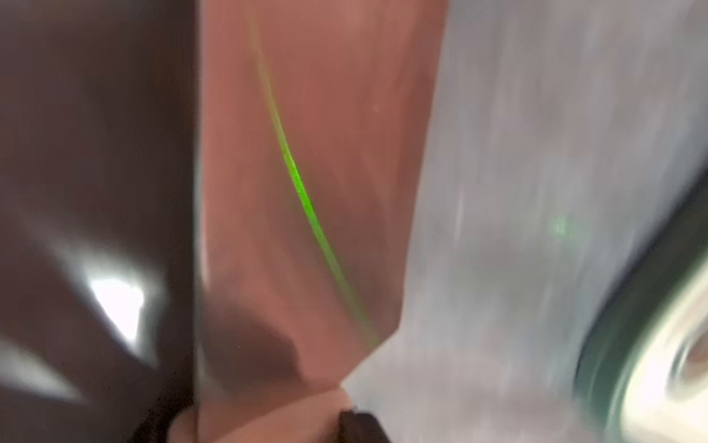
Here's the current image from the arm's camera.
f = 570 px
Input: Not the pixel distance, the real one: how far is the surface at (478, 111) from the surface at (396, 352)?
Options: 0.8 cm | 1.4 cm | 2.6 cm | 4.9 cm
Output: 4.9 cm
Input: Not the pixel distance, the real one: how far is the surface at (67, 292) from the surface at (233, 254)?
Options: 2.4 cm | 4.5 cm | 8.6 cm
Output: 2.4 cm
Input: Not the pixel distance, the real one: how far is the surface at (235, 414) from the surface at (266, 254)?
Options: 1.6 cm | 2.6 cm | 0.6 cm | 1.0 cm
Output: 2.6 cm
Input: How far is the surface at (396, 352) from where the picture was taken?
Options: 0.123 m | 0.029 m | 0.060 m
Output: 0.123 m
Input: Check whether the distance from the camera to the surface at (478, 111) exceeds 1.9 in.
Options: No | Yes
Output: Yes
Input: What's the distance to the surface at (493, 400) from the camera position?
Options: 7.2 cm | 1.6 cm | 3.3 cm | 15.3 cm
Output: 15.3 cm
